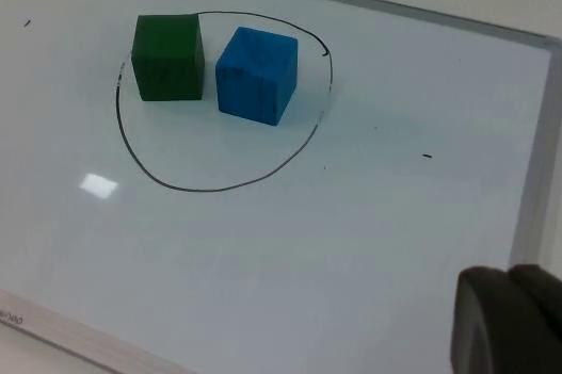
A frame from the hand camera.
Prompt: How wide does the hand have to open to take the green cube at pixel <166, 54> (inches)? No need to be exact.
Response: Something like 2in.

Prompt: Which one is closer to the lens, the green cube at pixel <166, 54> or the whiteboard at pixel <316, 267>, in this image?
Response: the whiteboard

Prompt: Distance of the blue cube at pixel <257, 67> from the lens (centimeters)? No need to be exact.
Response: 47cm, roughly.

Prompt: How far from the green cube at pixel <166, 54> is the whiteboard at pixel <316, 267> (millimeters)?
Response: Roughly 193mm.

